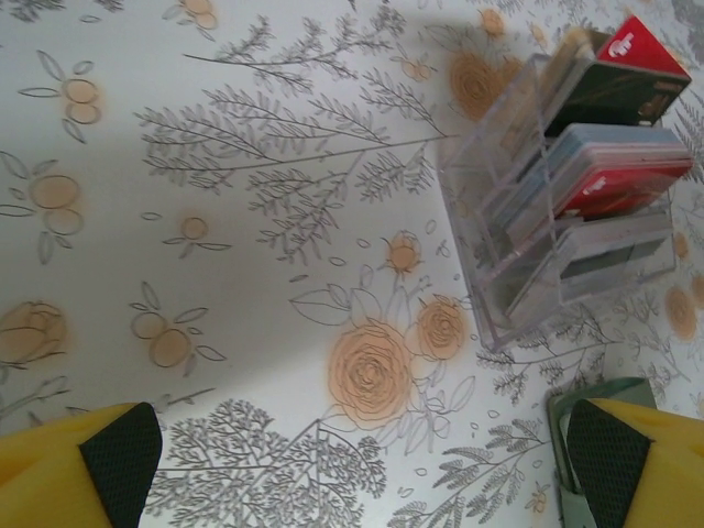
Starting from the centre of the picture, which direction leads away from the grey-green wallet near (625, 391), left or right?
left
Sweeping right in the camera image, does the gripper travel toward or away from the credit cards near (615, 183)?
toward
